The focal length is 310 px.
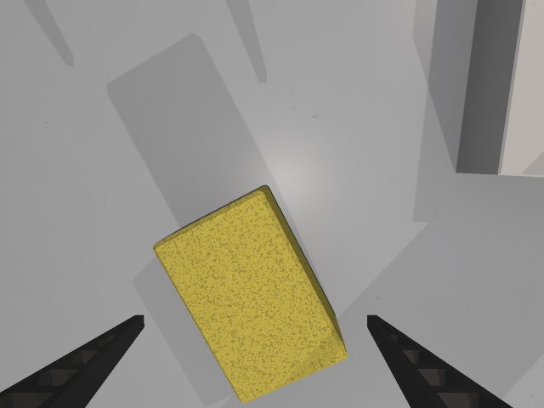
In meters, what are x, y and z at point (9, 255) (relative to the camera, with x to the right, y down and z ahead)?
(-0.161, 0.032, 0.189)

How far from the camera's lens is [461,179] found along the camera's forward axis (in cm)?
16.9

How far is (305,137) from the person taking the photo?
0.17 m

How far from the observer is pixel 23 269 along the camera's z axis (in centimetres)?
19.0

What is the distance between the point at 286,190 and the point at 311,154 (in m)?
0.03

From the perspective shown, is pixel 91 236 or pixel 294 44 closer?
pixel 294 44

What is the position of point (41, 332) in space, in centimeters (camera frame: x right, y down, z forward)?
(-14.6, 8.2, 19.5)

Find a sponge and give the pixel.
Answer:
[252, 295]

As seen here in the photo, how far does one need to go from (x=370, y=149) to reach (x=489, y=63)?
6.5cm

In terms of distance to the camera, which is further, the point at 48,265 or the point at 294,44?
the point at 48,265

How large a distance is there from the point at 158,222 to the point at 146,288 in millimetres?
42

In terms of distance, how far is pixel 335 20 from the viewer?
16.2cm

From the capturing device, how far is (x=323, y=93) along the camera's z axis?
0.17 m

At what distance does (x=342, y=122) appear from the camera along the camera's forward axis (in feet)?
0.55

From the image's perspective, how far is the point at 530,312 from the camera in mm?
176

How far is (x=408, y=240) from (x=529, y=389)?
0.12 meters

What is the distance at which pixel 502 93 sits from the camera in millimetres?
134
